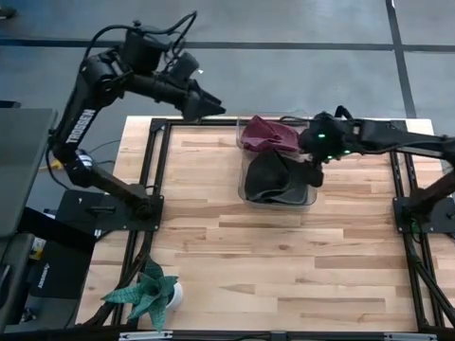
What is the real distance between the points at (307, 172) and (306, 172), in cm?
0.2
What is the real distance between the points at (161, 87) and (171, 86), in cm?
1.9
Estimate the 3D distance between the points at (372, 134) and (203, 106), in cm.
37.8
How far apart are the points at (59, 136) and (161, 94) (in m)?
0.218
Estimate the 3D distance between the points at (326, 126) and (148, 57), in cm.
39.1
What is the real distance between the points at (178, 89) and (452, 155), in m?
0.593
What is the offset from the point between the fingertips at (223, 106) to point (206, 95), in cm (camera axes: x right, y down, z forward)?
-3.9, -2.6, 0.1
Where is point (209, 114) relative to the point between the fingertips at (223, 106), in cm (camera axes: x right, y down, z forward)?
-2.2, 2.5, -4.1
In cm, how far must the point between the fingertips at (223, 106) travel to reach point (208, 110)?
5.6
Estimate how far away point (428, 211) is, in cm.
89.7
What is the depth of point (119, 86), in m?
0.547
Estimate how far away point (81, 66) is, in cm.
54.3
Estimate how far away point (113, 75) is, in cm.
53.6
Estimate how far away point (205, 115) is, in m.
0.647
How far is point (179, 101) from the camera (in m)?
0.630
